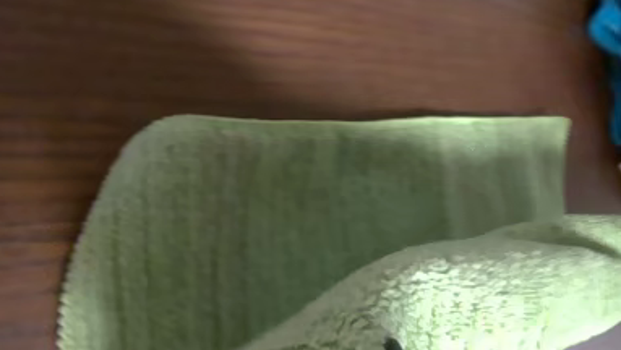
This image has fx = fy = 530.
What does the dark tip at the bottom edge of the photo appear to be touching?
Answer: The light green fabric
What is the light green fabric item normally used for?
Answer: Wiping or drying things
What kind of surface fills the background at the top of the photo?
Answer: Brown wood-grain surface
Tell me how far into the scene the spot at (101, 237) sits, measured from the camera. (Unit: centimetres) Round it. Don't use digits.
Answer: Seventeen centimetres
